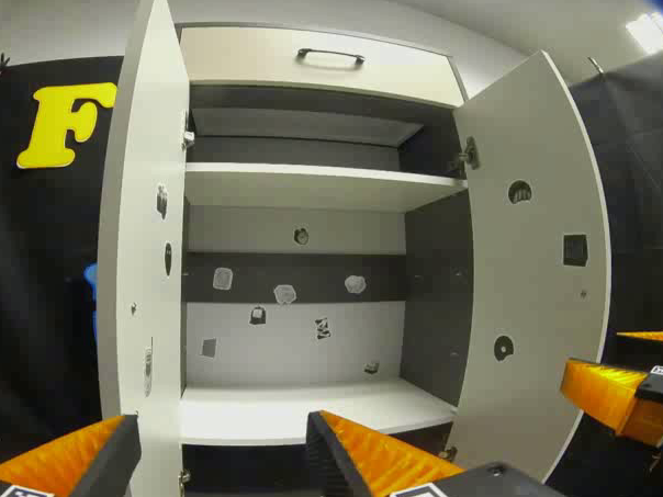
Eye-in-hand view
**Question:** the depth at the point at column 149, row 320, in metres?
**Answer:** The point at column 149, row 320 lies at roughly 0.270 metres from the camera.

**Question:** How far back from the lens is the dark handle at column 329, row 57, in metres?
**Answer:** Measured from the camera, the dark handle at column 329, row 57 is 0.551 metres away.

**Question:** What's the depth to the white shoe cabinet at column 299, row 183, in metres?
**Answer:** The depth of the white shoe cabinet at column 299, row 183 is 0.579 metres.

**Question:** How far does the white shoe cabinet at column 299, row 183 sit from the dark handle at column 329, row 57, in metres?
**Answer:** Between the dark handle at column 329, row 57 and the white shoe cabinet at column 299, row 183, the distance is 0.275 metres.

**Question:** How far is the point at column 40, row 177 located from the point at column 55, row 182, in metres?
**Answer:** As the crow flies, the point at column 40, row 177 to the point at column 55, row 182 is 0.055 metres.

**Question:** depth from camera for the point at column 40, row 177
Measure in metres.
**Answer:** The distance between the camera and the point at column 40, row 177 comes out to 0.665 metres.

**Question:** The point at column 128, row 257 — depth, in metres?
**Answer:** The point at column 128, row 257 appears at a camera distance of 0.216 metres.

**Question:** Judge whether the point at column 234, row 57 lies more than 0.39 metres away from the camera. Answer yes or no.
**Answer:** yes

